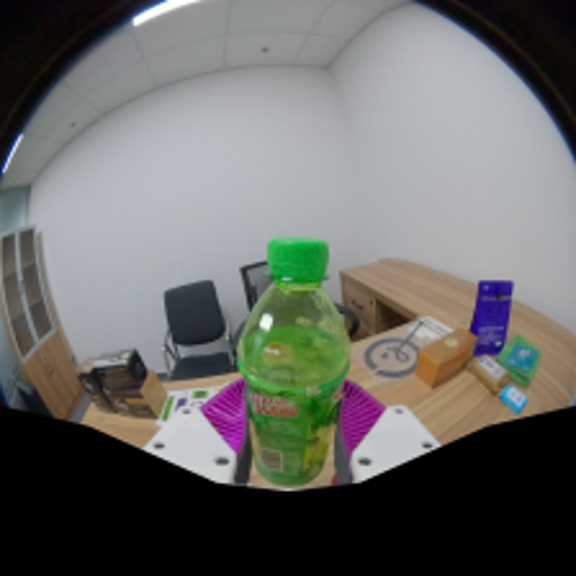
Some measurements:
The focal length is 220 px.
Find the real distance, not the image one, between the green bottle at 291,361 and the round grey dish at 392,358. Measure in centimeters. 51.2 centimetres.
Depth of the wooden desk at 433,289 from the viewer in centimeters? 83.3 centimetres.
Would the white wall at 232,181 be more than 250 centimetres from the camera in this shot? Nope.
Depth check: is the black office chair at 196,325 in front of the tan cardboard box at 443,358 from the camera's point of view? Nope.
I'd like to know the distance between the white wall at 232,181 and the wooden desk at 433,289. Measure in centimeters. 141.7 centimetres.
